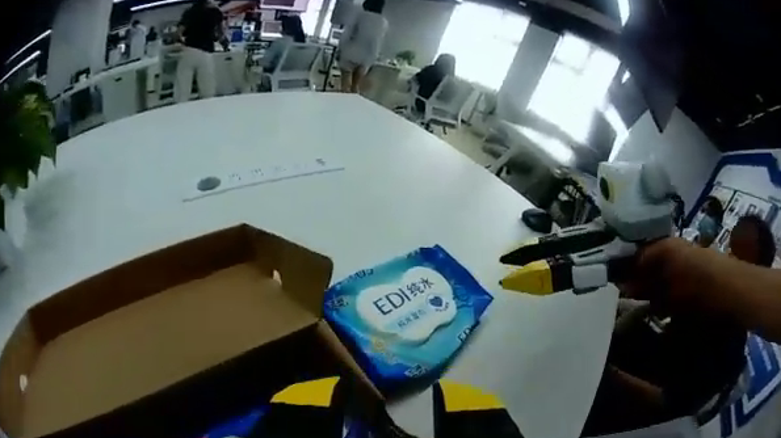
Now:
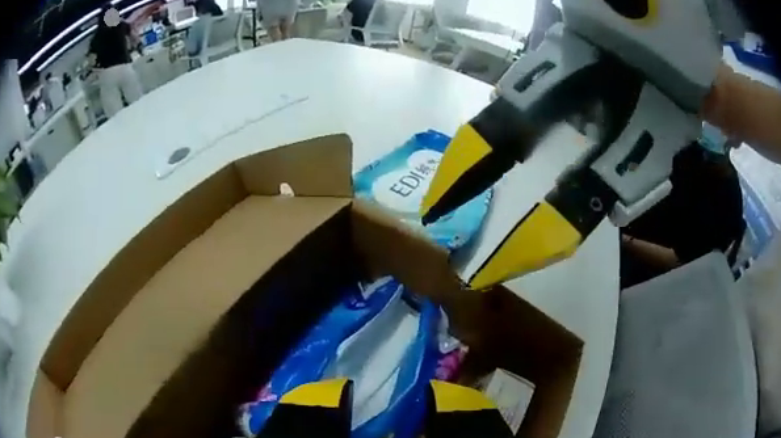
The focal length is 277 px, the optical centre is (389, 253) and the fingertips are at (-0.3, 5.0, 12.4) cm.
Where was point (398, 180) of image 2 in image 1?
[384, 295]
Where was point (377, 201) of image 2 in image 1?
[356, 311]
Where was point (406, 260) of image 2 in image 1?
[349, 391]
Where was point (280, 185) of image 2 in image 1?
[273, 270]
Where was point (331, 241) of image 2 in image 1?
[291, 349]
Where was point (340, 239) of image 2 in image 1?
[301, 349]
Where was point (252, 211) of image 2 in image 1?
[242, 285]
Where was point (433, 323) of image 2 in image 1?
out of view
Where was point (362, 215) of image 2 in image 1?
[324, 339]
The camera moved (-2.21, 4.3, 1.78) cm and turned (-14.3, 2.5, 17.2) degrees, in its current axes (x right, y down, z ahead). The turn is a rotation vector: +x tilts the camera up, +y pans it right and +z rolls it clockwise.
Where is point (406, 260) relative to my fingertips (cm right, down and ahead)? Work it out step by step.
In image 1: (349, 391)
Lens distortion: too large to triangulate
Depth ≈ 15.2 cm
Right of the camera = (x − centre x) × depth / focal length = (406 − 389) × 15.2 / 277 = 0.9 cm
Down from the camera = (y − centre y) × depth / focal length = (260 − 253) × 15.2 / 277 = 0.4 cm
Offset = (right, down, depth) − fingertips = (0.9, 0.4, 15.2) − (-0.3, 5.0, 12.4) = (1.2, -4.6, 2.8) cm
Would the fingertips close on that exact spot? no
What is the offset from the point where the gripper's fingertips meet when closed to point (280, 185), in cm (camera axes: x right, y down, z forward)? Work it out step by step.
In image 1: (273, 270)
Lens distortion: too large to triangulate
Depth ≈ 19.8 cm
Right of the camera ≈ -8.5 cm
Down from the camera ≈ -5.3 cm
Offset = (right, down, depth) − fingertips = (-8.5, -5.3, 19.8) − (-0.3, 5.0, 12.4) = (-8.2, -10.3, 7.4) cm
Would the fingertips close on that exact spot? no
